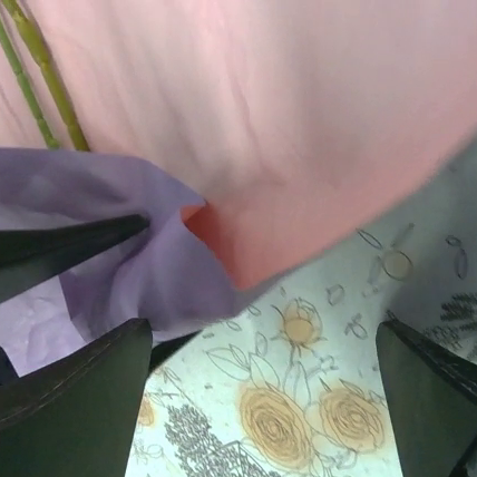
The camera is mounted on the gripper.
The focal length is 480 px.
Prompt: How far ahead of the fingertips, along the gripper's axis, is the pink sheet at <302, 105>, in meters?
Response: 0.051m ahead.

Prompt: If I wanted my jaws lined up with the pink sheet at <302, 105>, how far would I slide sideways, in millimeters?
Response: Best guess: 12mm to the right.

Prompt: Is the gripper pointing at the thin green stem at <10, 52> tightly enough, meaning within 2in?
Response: No.

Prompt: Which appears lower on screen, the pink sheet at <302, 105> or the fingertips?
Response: The fingertips are lower in the image.

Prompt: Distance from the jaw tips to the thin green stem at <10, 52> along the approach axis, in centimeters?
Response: 15.1cm ahead.

